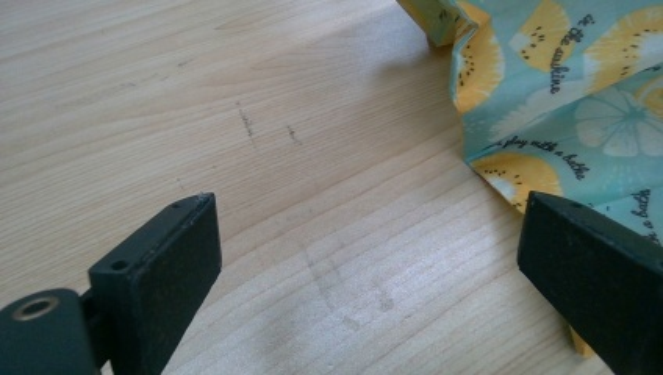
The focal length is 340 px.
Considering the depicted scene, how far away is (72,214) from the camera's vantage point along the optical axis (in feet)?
0.555

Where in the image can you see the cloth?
[571,100]

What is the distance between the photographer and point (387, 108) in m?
0.194

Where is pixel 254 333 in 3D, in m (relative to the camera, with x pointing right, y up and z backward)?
(-0.031, -0.058, -0.135)

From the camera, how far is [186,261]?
77 millimetres

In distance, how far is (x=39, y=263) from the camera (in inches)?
6.15

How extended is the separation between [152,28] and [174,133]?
4.38 inches

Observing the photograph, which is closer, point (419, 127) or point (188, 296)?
point (188, 296)

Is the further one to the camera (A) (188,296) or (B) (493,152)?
(B) (493,152)

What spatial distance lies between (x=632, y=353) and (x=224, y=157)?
0.172 m

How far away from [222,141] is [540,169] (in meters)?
0.159

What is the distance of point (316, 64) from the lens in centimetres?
21.8

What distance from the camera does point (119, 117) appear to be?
0.666 ft

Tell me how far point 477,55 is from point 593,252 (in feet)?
0.369

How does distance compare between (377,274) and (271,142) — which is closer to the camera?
(377,274)

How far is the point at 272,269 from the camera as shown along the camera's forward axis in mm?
148

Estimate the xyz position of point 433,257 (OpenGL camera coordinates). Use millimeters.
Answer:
(44, -30, -147)

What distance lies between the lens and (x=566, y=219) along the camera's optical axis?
7.6cm
